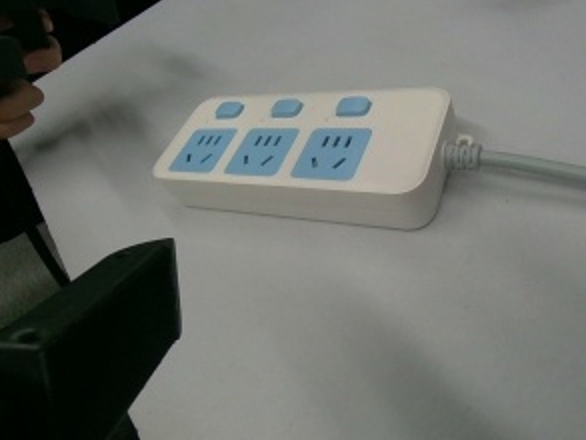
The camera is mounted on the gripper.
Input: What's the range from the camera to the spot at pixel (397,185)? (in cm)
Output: Around 18.4 cm.
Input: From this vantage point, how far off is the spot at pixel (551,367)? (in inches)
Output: I'd estimate 5.6 in.
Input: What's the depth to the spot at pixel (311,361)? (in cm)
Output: The depth is 18.5 cm.
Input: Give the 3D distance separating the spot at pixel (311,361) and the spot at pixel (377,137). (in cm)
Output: Somewhere around 10.7 cm.
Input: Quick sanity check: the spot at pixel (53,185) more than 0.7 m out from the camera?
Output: No.
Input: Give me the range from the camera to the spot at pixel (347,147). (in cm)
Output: I'd say 21.2 cm.
